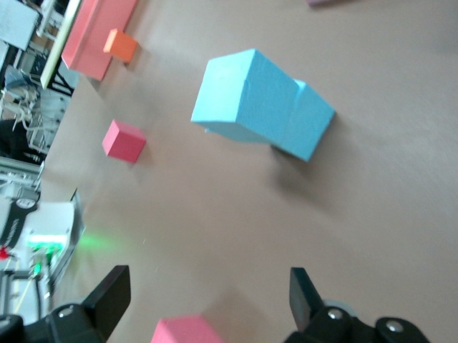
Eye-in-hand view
<question>What direction, left or right, puts the gripper in line with the table block at [250, 103]?</question>
<answer>right</answer>
<question>From the fingertips, how far forward (along the gripper axis) is the table block at [250, 103]? Use mm. Number only.</question>
<answer>68</answer>
